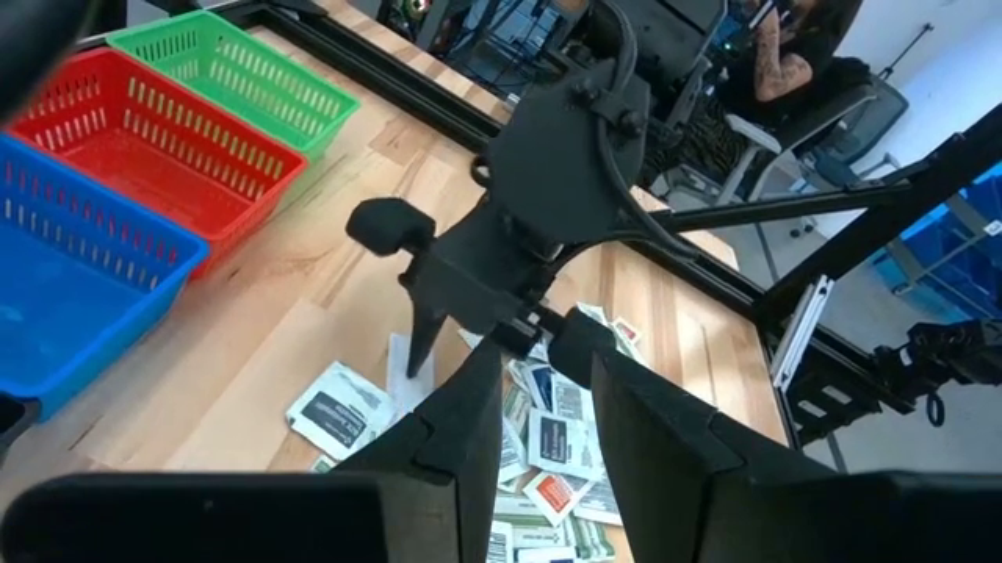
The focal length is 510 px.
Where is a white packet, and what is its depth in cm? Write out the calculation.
Position in the image: (342, 413)
Endpoints: (317, 446), (365, 379)
Span in the image = sqrt((365 - 317)^2 + (446 - 379)^2) = 82 px
True span ≈ 5.3 cm
Distance = focal length * true span / span in the image = 510 * 5.3 / 82 = 33.0 cm
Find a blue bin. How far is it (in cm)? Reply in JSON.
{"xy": [99, 260], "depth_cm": 29.4}
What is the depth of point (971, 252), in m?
3.58
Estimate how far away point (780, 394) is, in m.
0.59
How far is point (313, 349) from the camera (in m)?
0.34
